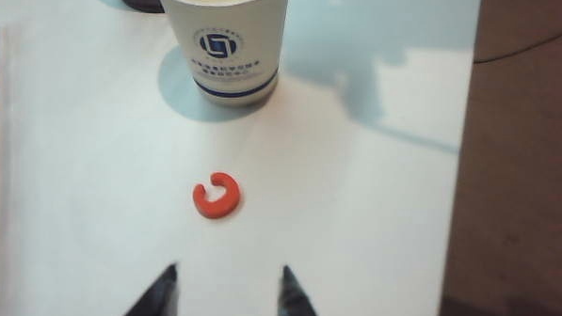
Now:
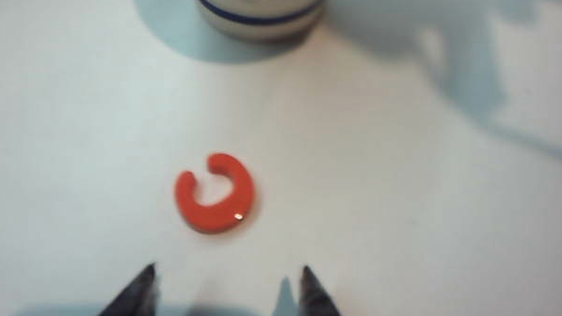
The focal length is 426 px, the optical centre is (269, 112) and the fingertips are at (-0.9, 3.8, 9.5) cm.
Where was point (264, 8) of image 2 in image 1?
[237, 87]
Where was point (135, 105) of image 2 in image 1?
[165, 151]
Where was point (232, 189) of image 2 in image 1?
[227, 192]
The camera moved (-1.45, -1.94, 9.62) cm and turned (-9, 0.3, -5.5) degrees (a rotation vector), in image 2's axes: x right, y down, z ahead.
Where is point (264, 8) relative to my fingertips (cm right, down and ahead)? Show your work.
Same point in image 1: (237, 87)
Lens distortion: small
With the camera's turn undone = (237, 87) rotated by (9, -0.3, 5.5) degrees = (240, 16)
Shift in x = 240 - 264 = -24 px
Pixels from centre = 240 - 269 = -29 px
Depth = (focal length × move right - pixels from centre × move ahead) / shift = (426 × (-1.45) - (-29) × 9.62) / (-24) = (-617.7 - (-278.98)) / (-24) = -338.72 / (-24) = 14.1 cm
Right of the camera = (x - centre x) × depth / focal length = (264 - 269) × 14.1 / 426 = -0.2 cm
Down from the camera = (y - centre y) × depth / focal length = (8 - 112) × 14.1 / 426 = -3.4 cm
Offset = (right, down, depth) - fingertips = (-0.2, -3.4, 14.1) - (-0.9, 3.8, 9.5) = (0.7, -7.2, 4.6) cm
Between the fingers? no
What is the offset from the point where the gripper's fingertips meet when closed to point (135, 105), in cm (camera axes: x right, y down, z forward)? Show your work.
Same point in image 1: (165, 151)
Lens distortion: small
With the camera's turn undone = (165, 151) rotated by (9, -0.3, 5.5) degrees = (163, 74)
Shift in y = 74 - 105 = -31 px
Pixels from centre = 74 - 112 = -38 px
Depth = (focal length × move down - pixels from centre × move ahead) / shift = (426 × (-1.94) - (-38) × 9.62) / (-31) = (-826.44 - (-365.56)) / (-31) = -460.88 / (-31) = 14.9 cm
Right of the camera = (x - centre x) × depth / focal length = (135 - 269) × 14.9 / 426 = -4.7 cm
Down from the camera = (y - centre y) × depth / focal length = (105 - 112) × 14.9 / 426 = -0.2 cm
Offset = (right, down, depth) - fingertips = (-4.7, -0.2, 14.9) - (-0.9, 3.8, 9.5) = (-3.8, -4.0, 5.4) cm
Between the fingers? no
